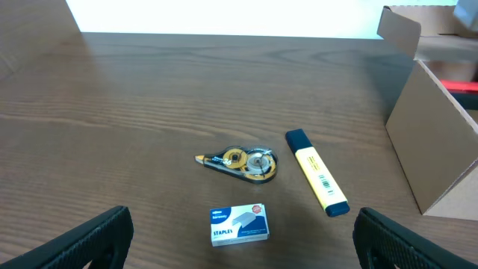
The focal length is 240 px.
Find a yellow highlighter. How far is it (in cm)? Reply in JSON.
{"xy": [332, 200], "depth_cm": 23.9}
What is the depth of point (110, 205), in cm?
25.7
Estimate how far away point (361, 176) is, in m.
0.28
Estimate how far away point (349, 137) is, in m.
0.32
